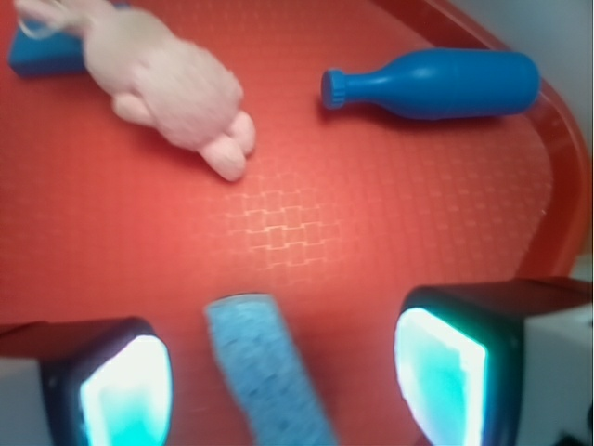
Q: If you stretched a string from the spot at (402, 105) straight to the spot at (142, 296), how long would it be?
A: Approximately 14.6 centimetres.
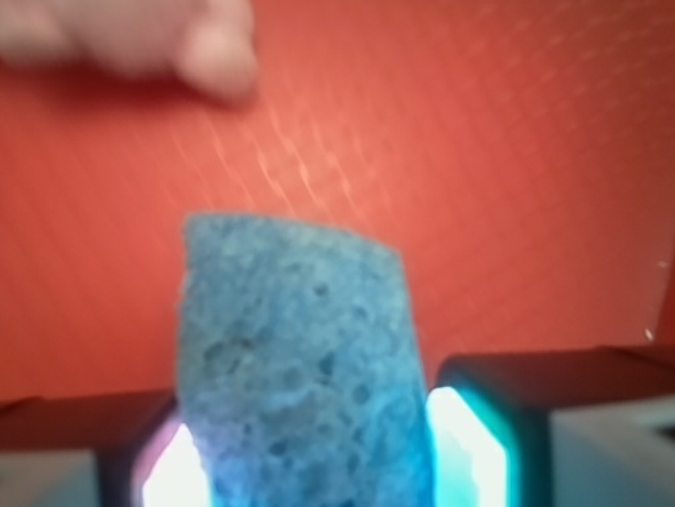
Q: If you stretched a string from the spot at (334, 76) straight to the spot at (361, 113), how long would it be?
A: Approximately 1.2 centimetres.
